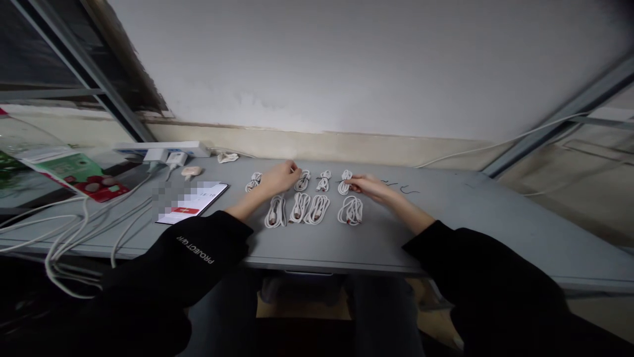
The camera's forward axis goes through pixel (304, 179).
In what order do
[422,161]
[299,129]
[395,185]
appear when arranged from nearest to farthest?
[395,185]
[299,129]
[422,161]

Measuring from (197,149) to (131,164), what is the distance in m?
0.23

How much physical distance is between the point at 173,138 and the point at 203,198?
354 mm

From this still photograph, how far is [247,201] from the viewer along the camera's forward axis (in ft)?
0.84

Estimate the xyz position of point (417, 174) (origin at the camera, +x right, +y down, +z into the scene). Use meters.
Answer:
(0.375, -0.021, 0.518)

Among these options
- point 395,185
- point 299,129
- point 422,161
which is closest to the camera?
point 395,185

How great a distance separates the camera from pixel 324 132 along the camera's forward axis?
47.5 cm

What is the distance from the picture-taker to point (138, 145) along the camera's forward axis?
18.31 inches

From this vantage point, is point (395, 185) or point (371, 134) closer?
point (395, 185)

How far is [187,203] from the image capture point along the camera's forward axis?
0.33 metres

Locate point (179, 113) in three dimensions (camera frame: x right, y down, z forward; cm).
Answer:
(-36.1, -25.0, 45.1)

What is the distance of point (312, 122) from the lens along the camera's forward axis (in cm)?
45.5

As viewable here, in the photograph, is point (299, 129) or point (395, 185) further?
point (299, 129)

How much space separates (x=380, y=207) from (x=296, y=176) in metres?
0.22

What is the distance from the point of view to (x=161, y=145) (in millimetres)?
465

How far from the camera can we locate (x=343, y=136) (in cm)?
48.2

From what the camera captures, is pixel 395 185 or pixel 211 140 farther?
pixel 211 140

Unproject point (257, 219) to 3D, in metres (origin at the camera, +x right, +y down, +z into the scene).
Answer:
(-0.089, 0.102, 0.298)

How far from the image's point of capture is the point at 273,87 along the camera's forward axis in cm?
40.2

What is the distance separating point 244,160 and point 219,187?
180mm

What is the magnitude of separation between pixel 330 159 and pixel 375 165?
16.7 cm

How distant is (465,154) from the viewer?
507mm

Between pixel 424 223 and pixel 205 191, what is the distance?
0.44m
